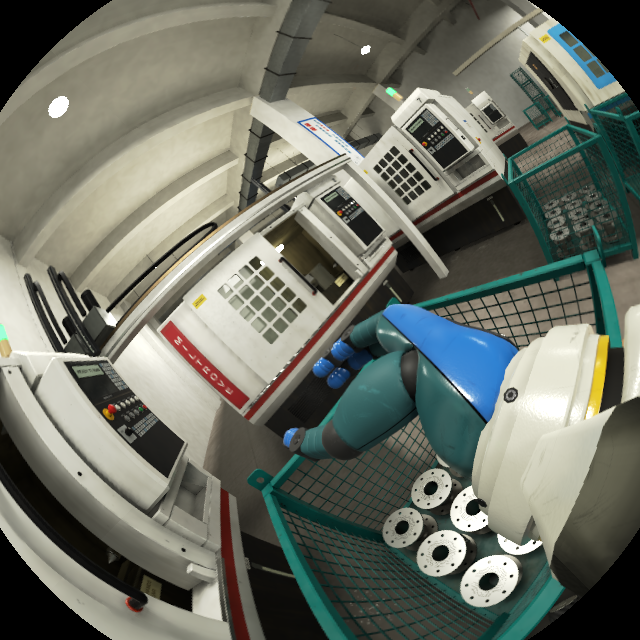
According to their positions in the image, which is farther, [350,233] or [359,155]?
[359,155]

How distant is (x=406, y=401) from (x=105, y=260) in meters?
8.772

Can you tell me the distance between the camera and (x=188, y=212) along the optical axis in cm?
831.6

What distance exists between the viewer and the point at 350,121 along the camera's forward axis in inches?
382.23

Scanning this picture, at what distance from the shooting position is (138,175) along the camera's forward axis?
14.222 feet

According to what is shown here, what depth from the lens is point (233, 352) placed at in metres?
1.895

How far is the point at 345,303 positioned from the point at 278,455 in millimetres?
1969

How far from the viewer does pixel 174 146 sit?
458.5 cm

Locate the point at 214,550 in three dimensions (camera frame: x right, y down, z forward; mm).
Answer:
(-390, 853, 475)

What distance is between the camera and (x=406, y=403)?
0.076m

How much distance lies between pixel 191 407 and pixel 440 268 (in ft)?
28.100

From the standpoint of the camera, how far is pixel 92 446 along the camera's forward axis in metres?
0.420

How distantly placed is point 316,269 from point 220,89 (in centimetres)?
665.1

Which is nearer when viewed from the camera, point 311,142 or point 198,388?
point 311,142

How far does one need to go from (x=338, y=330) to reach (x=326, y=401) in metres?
0.766

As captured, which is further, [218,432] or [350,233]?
[218,432]

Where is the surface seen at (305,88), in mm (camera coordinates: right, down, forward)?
(-507, -8102, 5119)

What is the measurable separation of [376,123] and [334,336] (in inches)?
663.93

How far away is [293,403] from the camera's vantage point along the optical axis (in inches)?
86.75

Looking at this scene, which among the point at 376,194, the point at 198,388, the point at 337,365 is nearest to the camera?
the point at 337,365

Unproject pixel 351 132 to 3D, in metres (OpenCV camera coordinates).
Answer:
(2.362, -14.060, 13.133)

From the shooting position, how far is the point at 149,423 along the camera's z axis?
751mm

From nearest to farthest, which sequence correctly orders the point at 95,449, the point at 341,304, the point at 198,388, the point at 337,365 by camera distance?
the point at 337,365
the point at 95,449
the point at 341,304
the point at 198,388
